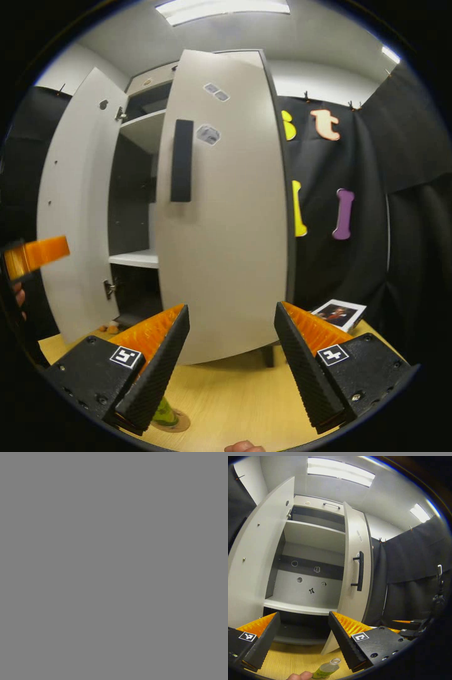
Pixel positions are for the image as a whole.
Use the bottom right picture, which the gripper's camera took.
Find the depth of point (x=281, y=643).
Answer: 26.2 cm
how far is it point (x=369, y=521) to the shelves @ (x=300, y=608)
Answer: 201.4 cm
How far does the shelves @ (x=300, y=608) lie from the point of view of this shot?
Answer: 37.0 cm
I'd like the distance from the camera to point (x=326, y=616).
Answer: 62.3 cm
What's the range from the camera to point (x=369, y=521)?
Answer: 176.0 cm
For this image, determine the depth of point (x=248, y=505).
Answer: 48.6 cm
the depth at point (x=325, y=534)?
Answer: 52.4 cm
